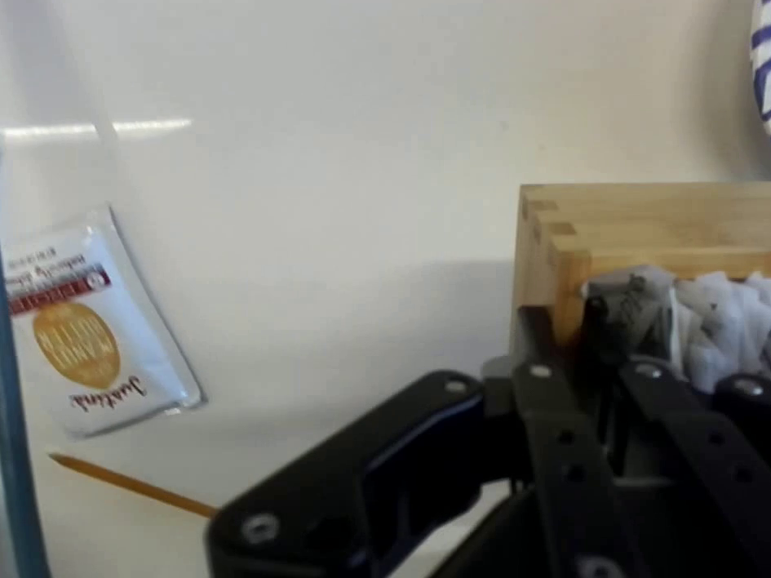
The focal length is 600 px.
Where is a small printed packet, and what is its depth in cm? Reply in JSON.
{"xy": [86, 318], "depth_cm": 28.8}
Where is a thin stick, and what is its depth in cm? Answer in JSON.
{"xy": [139, 487], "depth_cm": 33.3}
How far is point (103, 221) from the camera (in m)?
0.276
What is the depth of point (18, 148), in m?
0.263
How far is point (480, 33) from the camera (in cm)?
26.2
